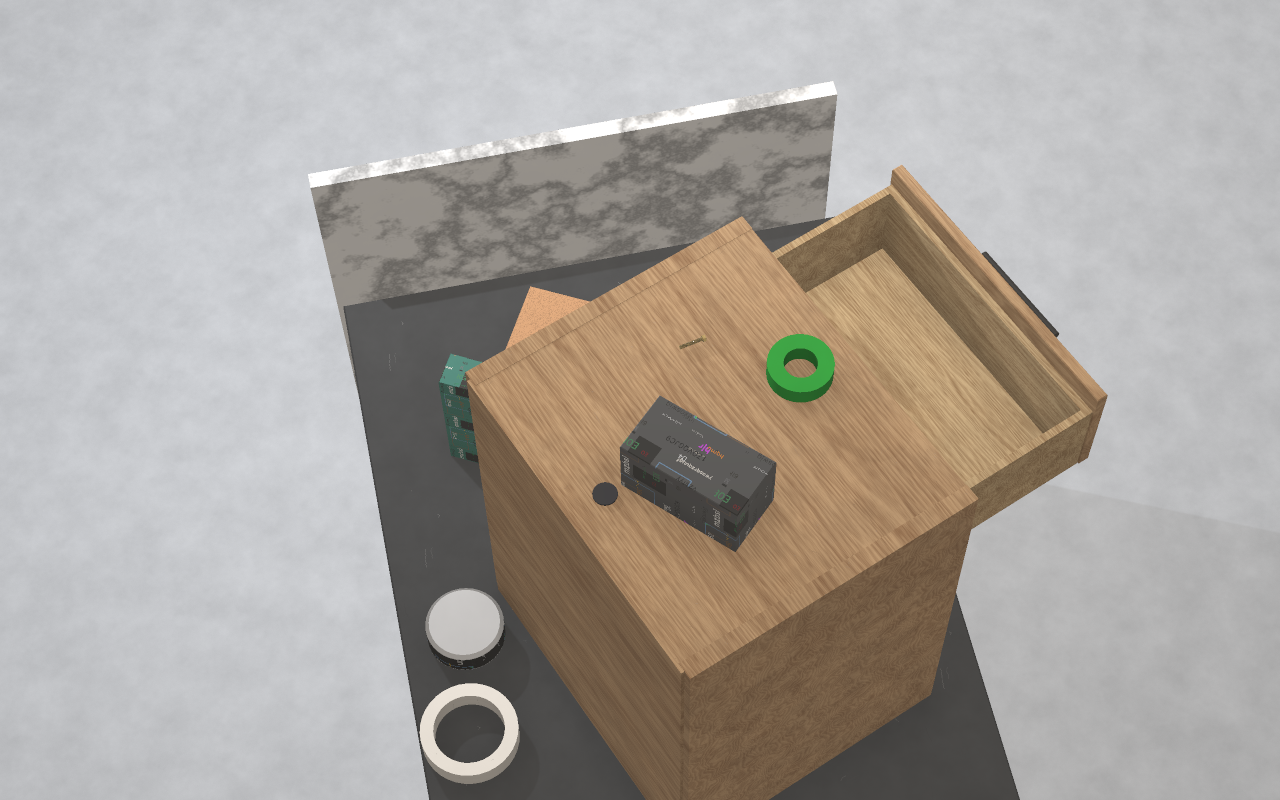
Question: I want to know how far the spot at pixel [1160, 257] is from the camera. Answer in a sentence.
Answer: The spot at pixel [1160, 257] sits about 12.0 feet away.

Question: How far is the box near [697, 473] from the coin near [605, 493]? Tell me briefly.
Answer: Close to 0.4 feet.

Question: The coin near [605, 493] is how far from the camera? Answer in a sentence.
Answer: I'd estimate 7.0 feet.

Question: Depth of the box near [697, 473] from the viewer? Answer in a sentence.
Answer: The camera is 6.7 feet from the box near [697, 473].

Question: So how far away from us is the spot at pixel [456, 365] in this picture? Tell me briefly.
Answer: About 8.3 feet.

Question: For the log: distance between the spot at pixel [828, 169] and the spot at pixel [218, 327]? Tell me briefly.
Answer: Looks like 3.8 feet.

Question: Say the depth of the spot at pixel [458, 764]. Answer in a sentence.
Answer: I'd estimate 8.0 feet.

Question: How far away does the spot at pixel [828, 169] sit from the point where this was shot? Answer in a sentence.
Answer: The spot at pixel [828, 169] sits about 9.4 feet away.

